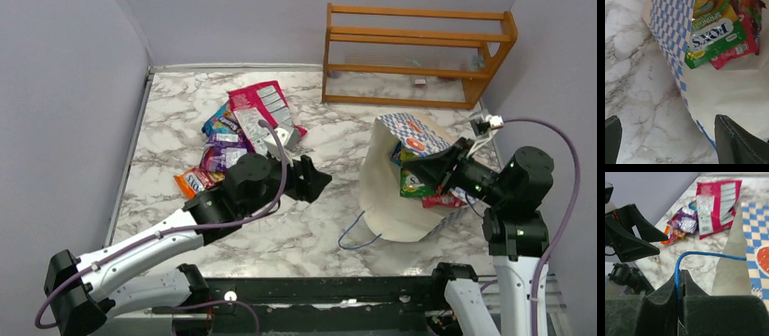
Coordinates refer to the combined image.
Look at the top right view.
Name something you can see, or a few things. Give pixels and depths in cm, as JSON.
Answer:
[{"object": "green-yellow packet", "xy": [716, 42], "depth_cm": 48.8}, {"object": "red packet", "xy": [749, 20], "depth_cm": 49.5}]

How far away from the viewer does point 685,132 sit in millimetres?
428

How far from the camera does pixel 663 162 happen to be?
15.19 inches

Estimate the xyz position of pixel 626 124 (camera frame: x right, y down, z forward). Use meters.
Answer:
(-0.099, 0.069, 0.386)

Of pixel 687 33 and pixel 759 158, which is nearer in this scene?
pixel 759 158

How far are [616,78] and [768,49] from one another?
12.00 inches

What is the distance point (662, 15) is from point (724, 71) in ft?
0.68

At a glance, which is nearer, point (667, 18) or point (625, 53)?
point (667, 18)

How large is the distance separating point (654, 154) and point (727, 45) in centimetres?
26.1

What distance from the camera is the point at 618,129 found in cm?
13.8

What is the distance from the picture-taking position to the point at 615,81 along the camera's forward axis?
0.41m

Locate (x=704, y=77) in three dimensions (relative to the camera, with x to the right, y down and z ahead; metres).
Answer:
(0.036, -0.009, 0.482)

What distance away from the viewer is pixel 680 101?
45.2cm

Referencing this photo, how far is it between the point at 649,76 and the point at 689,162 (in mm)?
171

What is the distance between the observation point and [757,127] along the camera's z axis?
433 millimetres

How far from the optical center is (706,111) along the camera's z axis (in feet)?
1.45

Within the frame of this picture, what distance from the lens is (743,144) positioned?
9.4 centimetres

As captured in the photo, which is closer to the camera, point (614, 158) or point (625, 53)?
point (614, 158)
